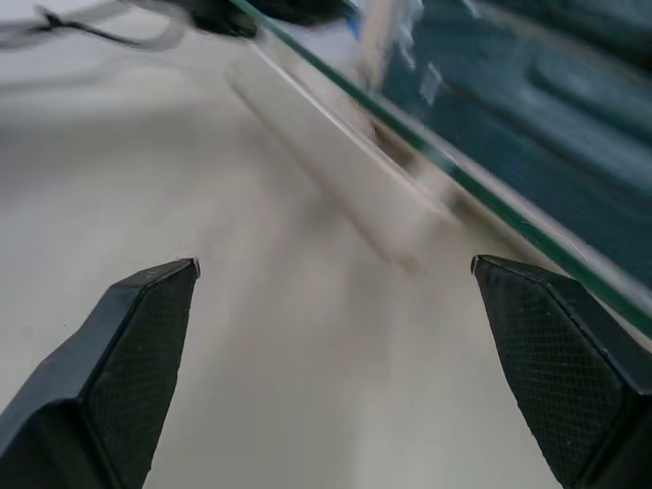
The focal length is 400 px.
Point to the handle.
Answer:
(336, 187)

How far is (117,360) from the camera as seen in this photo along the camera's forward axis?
0.062 meters

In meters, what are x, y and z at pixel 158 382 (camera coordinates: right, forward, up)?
(-0.031, 0.076, -0.026)

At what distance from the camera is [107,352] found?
0.061m

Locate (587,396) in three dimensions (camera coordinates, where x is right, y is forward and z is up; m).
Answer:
(0.042, 0.062, -0.024)

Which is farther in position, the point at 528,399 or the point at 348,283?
the point at 348,283

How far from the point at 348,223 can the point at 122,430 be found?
7.74 inches

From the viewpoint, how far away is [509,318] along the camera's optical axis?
85 millimetres

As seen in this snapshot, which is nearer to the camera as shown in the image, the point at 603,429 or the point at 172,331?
the point at 603,429

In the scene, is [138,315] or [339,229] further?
[339,229]

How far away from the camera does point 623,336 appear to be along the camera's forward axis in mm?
63

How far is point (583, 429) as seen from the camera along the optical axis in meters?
0.063

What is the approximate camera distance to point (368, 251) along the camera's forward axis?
0.236m

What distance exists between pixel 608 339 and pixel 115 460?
7.9 centimetres

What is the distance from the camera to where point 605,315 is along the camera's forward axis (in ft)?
0.218

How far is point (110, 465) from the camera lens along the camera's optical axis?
2.39 inches

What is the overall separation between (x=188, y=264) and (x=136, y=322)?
0.105ft
